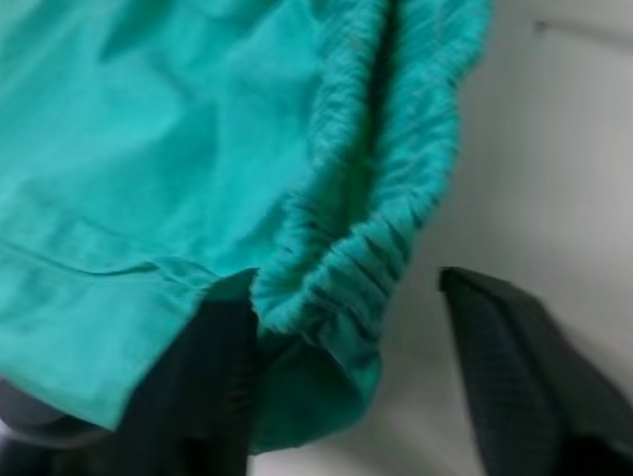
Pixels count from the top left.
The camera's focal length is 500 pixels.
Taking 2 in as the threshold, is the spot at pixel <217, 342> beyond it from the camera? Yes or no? Yes
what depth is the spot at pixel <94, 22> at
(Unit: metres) 0.187 m
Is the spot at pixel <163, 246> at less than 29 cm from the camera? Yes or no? Yes
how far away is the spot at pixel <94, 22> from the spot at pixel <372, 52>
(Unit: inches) 5.7 in
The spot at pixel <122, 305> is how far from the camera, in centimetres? 12.3 cm
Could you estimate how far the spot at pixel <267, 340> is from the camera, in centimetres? 7.7 cm
